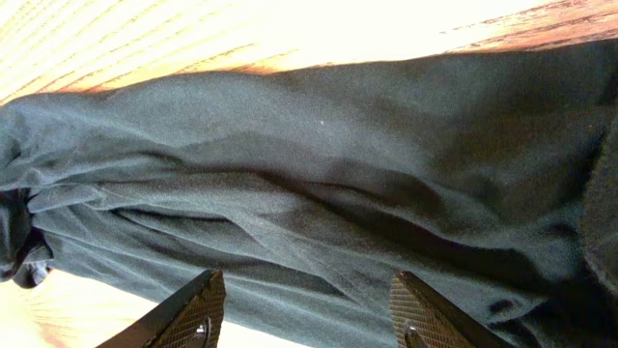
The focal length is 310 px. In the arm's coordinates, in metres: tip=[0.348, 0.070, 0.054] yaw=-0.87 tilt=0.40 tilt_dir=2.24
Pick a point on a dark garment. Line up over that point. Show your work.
Dark garment: at (312, 179)
Spot straight below the gripper: (342, 226)
Offset right in the picture ≈ -0.016 m
Offset up in the picture ≈ 0.014 m
Picture right, in the arm's axes = (cos(yaw), sin(yaw)) = (cos(-0.87), sin(-0.87)) = (0.645, -0.764)
Picture up, in the arm's axes = (-sin(yaw), cos(yaw)) = (0.764, 0.645)
Move = offset right · picture right + offset up · picture up = -0.016 · (0.645, -0.764) + 0.014 · (0.764, 0.645) = (0.000, 0.021) m
Goal = tip + move = (0.348, 0.070) + (0.000, 0.021) = (0.348, 0.091) m
Length of the move = √(0.000² + 0.021²) = 0.021 m
Already lined up (within 0.02 m)? 0.021 ≥ 0.02, so no
